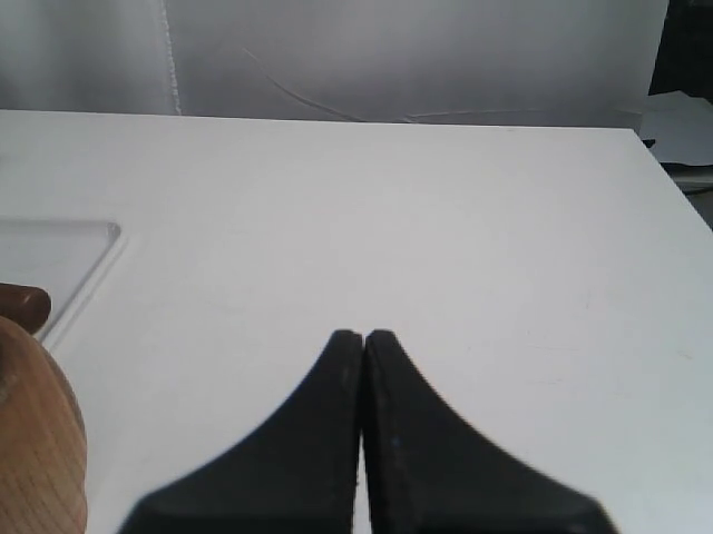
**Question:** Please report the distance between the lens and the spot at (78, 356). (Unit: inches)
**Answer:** 14.4 inches

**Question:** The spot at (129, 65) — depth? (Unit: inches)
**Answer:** 30.7 inches

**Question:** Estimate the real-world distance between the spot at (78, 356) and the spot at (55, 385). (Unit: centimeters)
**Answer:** 14.9 centimeters

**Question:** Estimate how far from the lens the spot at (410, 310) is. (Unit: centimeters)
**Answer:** 40.5 centimeters

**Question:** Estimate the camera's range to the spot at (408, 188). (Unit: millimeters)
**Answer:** 559 millimeters

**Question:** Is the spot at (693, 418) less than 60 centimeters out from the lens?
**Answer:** Yep

